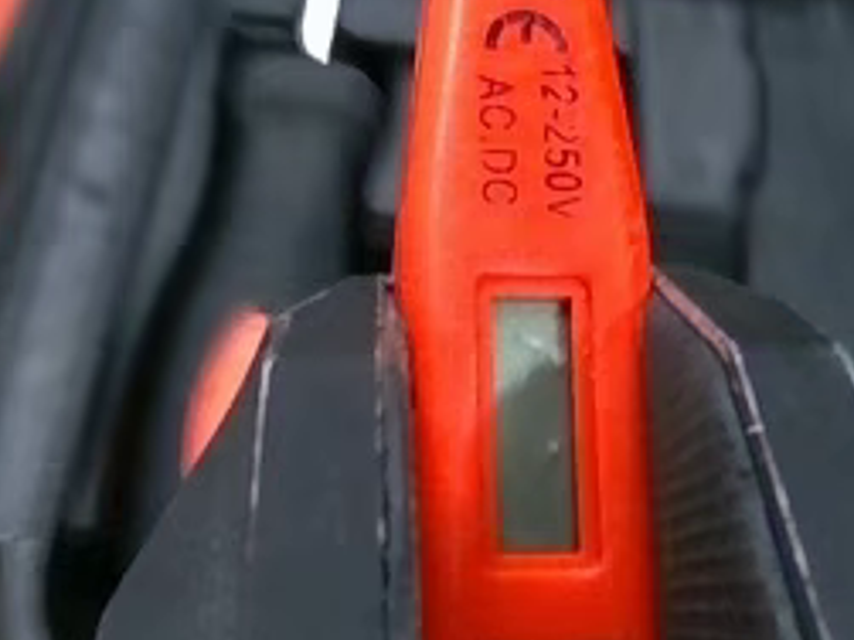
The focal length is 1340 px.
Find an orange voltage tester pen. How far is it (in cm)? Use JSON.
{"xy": [522, 246], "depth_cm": 8.9}
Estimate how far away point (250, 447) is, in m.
0.07
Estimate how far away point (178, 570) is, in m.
0.06
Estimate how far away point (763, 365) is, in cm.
7.6
